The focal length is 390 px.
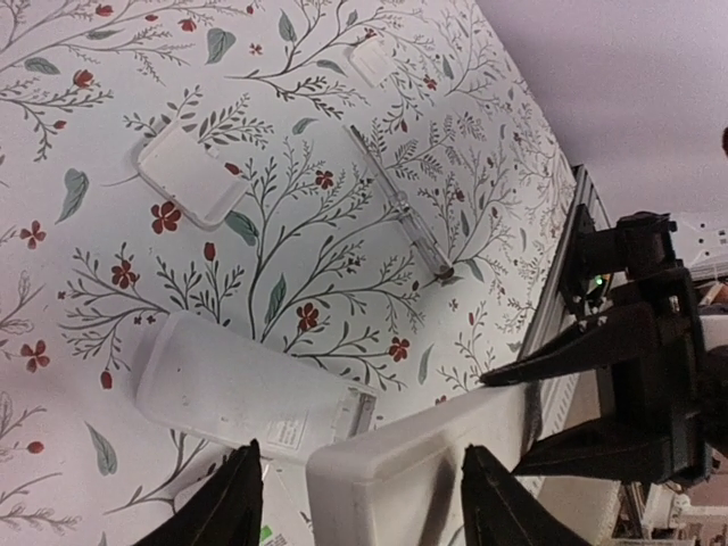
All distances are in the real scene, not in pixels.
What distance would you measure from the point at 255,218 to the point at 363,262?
0.077 meters

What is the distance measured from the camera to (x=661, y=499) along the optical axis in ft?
2.136

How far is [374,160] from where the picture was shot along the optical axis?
267 millimetres

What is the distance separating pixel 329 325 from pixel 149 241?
4.41 inches

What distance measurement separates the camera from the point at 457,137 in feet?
1.149

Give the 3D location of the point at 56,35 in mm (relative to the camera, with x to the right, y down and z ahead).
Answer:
(-169, -129, 142)

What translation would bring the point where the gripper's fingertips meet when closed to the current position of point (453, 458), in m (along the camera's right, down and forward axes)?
(0.025, 0.000, 0.001)

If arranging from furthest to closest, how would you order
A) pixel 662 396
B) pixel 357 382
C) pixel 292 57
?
1. pixel 292 57
2. pixel 357 382
3. pixel 662 396

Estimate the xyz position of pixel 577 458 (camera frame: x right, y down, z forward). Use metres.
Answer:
(0.090, 0.079, 0.131)

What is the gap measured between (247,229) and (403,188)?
0.431 ft

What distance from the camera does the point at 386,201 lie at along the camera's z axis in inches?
10.78

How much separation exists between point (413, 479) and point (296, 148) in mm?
204

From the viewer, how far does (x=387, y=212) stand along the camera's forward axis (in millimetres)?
273

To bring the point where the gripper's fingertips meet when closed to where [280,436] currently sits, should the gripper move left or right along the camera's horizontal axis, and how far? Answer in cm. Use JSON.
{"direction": "left", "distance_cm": 4.0}

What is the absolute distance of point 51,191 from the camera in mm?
141

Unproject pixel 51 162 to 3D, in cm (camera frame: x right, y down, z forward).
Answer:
(-14.9, -5.1, 14.2)

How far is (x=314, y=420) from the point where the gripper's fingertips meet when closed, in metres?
0.104

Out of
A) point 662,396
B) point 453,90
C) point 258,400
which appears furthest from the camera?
point 453,90

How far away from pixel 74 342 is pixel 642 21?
707 millimetres

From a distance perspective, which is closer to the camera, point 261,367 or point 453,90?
point 261,367

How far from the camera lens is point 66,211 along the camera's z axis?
14.5 centimetres

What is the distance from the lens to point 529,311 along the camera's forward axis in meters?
0.381

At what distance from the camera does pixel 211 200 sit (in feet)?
0.617

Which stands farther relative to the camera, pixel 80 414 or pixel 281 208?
pixel 281 208

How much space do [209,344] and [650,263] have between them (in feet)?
1.568

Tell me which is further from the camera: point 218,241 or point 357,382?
point 357,382

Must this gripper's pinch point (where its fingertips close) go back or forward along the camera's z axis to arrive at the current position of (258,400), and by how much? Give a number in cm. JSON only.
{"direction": "forward", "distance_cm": 8.0}
